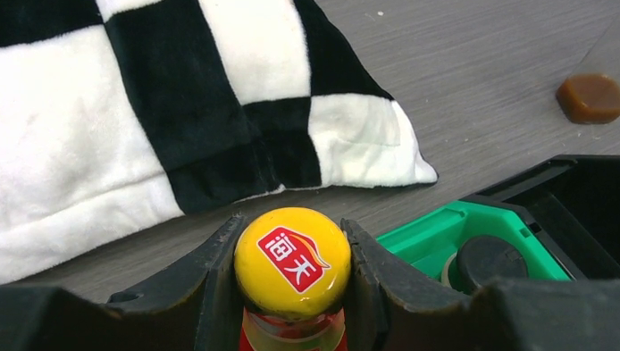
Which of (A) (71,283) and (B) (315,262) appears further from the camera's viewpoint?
(A) (71,283)

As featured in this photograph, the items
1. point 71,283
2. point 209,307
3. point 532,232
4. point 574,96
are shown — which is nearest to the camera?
point 209,307

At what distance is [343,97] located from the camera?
29.7 centimetres

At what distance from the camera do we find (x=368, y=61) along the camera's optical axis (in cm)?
47.5

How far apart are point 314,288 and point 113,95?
0.661 feet

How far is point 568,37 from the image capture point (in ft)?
1.697

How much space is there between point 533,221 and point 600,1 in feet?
1.573

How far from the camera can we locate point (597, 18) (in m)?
0.542

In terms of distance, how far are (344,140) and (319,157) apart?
0.030 meters

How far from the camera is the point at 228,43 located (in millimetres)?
255

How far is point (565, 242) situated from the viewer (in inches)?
13.86

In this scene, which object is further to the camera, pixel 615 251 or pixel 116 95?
pixel 615 251

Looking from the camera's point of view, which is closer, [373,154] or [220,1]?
[220,1]

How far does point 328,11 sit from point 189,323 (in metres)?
0.524

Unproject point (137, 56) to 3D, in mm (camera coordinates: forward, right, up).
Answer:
(235, -107, 73)

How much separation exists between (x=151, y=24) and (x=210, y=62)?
0.041m

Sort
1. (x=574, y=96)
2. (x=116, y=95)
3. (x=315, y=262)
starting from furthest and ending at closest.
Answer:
(x=574, y=96)
(x=116, y=95)
(x=315, y=262)

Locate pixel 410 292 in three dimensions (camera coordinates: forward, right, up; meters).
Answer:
(0.078, 0.020, -0.024)

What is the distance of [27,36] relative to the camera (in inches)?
8.55

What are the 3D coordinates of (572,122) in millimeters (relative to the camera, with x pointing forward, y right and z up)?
(434, 291, 58)

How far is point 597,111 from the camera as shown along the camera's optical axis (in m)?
0.415

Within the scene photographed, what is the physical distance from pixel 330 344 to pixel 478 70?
17.26 inches

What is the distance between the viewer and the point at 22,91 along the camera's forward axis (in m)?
0.218
